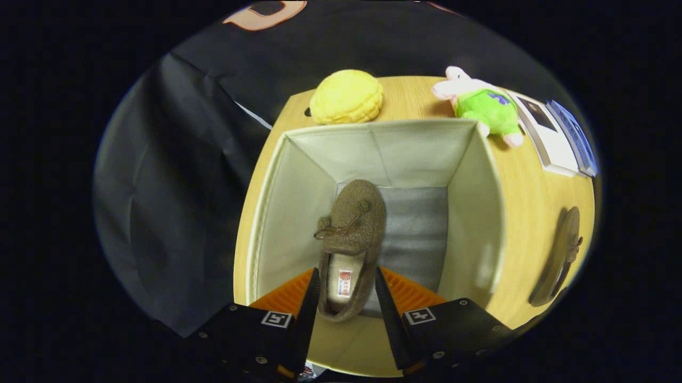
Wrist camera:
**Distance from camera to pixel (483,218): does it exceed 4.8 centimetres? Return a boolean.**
true

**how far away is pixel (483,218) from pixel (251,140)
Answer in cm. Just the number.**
89.4

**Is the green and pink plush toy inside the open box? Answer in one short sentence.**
No, the plush toy is on the table outside the box.

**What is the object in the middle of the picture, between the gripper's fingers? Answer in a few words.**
A brown slip-on shoe

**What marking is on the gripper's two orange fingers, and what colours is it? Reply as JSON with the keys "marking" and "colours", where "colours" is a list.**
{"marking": "square tag with a blocky pattern", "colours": ["black", "white"]}

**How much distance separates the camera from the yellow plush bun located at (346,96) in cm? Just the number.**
26.1

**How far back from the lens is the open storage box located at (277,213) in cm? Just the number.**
16.4

